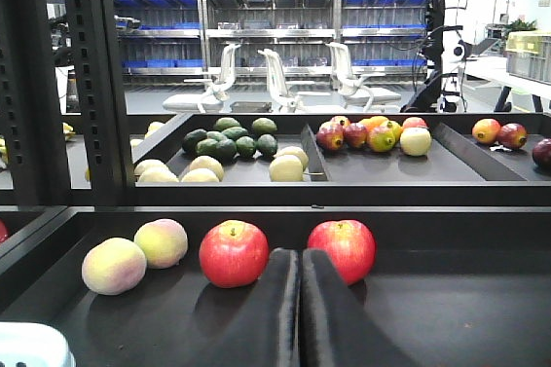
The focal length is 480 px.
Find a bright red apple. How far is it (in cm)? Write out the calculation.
Position in the image: (511, 136)
Edge pixels: (506, 147), (518, 124)
Apparent size = sqrt((518 - 506)^2 + (147 - 124)^2) = 26 px
Real size: about 7.3 cm
Depth = focal length * real size / apparent size = 480 * 7.3 / 26 = 134.8 cm
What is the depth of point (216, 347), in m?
0.075
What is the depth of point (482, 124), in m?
1.418
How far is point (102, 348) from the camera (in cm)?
57.1
